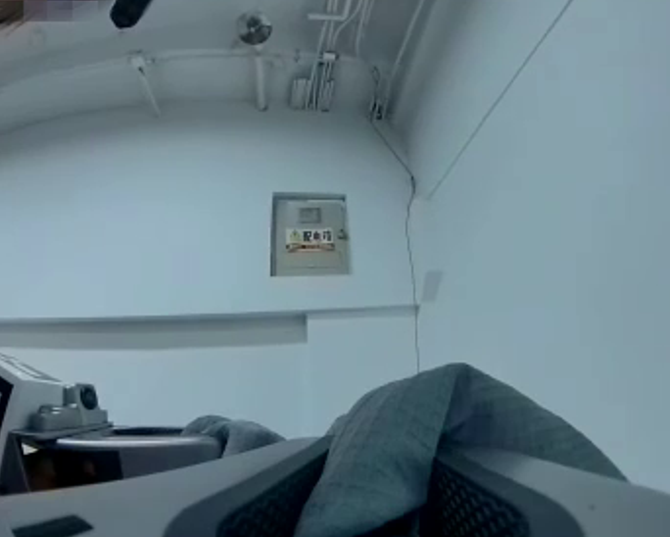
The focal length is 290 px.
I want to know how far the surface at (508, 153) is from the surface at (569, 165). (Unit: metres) 0.309 meters.
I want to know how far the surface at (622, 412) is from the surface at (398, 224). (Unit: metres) 1.486 meters.
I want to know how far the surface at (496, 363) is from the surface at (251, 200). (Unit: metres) 1.584 meters.
